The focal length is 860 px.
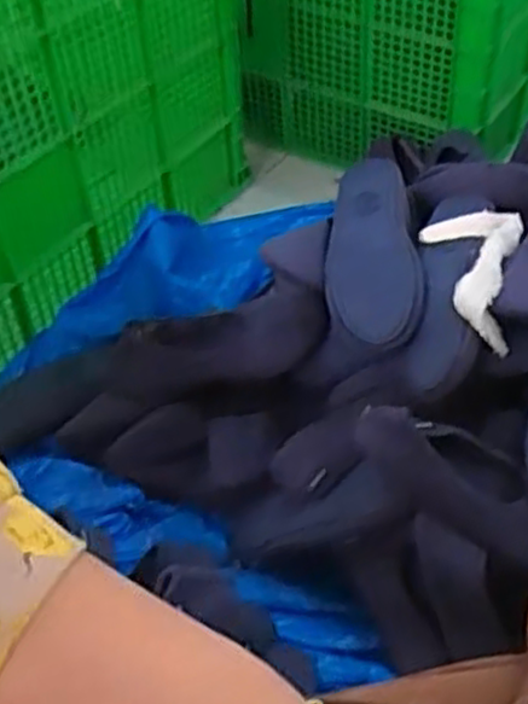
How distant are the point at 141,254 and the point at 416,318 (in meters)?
0.492

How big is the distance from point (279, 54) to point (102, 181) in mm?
477

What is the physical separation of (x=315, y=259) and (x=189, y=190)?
0.495m

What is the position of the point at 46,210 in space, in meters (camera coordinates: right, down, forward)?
(-0.275, -0.186, 1.131)

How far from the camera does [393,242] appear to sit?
924 mm

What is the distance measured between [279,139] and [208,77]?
14.96 inches

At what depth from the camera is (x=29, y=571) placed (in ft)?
0.797

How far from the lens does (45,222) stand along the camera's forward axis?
3.743 feet

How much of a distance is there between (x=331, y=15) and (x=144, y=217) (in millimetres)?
463

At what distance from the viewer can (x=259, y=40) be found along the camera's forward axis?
1.468m

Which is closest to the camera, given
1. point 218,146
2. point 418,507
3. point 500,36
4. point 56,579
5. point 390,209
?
point 56,579

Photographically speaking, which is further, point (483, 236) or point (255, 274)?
point (255, 274)

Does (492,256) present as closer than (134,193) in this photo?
Yes

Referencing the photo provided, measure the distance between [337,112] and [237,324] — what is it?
0.646 metres

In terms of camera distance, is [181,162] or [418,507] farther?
[181,162]

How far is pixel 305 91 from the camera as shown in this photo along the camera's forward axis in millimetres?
1488

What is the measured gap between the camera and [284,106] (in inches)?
61.56

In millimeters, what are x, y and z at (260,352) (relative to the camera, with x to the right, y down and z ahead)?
(-2, -3, 990)

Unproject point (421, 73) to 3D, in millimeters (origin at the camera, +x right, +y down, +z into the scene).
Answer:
(254, -454, 1329)

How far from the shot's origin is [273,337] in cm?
98.2

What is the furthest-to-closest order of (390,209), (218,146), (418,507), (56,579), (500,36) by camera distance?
(218,146)
(500,36)
(390,209)
(418,507)
(56,579)

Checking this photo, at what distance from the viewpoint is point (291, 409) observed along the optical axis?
3.215 feet

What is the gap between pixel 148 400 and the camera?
103.5 cm
